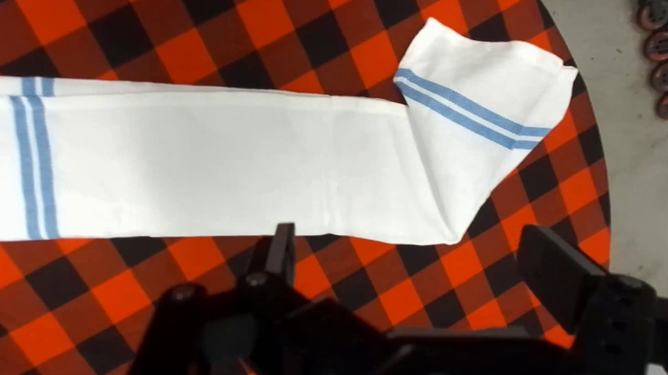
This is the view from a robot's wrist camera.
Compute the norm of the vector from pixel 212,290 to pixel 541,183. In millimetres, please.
375 mm
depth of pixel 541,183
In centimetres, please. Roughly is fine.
46 cm
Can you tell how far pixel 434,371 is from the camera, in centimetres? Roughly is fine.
8 cm
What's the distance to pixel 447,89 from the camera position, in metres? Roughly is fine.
0.38 m
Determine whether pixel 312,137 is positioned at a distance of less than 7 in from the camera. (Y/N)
N
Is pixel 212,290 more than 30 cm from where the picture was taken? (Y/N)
Y
